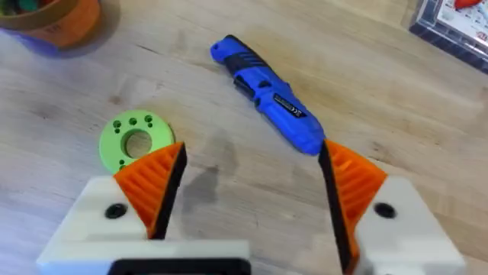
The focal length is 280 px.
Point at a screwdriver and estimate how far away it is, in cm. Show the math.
Pixel: (266, 96)
Edge pixels: (256, 108), (284, 81)
Span in pixels = sqrt((284 - 256)^2 + (108 - 81)^2) = 39 px
Actual span ≈ 5.2 cm
Depth = focal length * actual span / span in pixels = 280 * 5.2 / 39 = 37.3 cm
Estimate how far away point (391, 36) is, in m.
0.461
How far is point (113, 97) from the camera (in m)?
0.378
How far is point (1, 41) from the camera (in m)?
0.373
